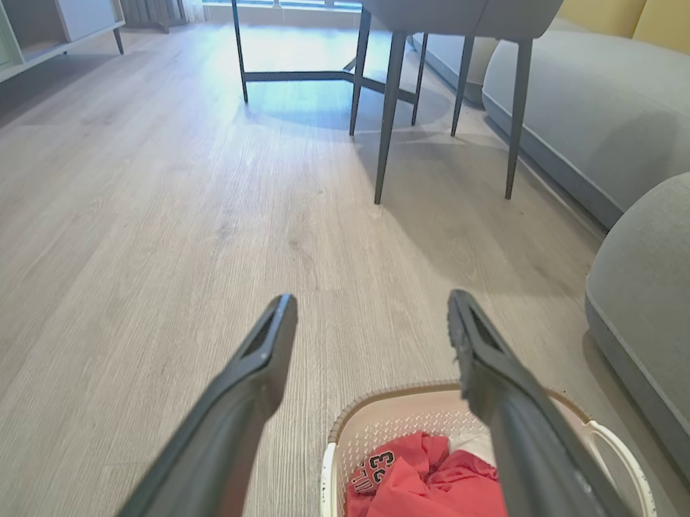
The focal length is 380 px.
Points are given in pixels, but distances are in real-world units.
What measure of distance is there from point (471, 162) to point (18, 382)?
125.1cm

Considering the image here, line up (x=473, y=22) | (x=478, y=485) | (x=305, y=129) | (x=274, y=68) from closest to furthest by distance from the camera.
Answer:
(x=478, y=485)
(x=473, y=22)
(x=305, y=129)
(x=274, y=68)

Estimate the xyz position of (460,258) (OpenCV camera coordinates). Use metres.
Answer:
(0.267, -0.001, 0.862)

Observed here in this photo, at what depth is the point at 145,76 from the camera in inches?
77.07

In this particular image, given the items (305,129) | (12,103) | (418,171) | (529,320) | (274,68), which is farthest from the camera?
(274,68)

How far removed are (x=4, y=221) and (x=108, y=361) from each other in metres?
0.613

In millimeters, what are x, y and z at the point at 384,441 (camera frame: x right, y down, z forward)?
(50, 231, 477)

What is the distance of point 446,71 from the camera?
1.974 metres

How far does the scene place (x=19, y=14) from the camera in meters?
1.687

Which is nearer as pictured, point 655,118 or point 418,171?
point 655,118

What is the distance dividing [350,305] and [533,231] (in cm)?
54.2

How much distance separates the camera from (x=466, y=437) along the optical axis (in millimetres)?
481

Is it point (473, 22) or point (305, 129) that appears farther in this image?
point (305, 129)

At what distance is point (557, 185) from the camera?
114.1cm

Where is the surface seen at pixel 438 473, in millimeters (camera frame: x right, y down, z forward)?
(114, 266, 458)

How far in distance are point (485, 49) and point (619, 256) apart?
142.9cm

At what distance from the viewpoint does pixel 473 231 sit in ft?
3.105

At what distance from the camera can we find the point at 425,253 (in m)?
0.882

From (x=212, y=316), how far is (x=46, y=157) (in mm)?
974

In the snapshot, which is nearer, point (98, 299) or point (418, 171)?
point (98, 299)

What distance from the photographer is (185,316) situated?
2.427 ft

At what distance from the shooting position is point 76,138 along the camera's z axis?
53.77 inches

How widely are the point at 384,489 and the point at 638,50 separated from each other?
1484 mm
